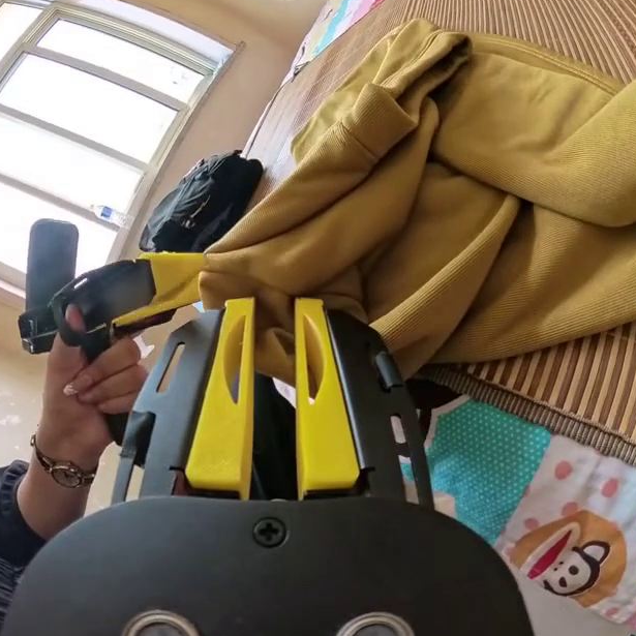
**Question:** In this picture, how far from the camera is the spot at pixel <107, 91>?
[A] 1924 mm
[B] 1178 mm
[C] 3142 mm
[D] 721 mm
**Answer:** B

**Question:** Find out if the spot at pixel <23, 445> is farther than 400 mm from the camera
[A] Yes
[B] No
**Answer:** A

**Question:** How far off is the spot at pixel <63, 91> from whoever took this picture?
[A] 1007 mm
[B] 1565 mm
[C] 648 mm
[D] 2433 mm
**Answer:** A

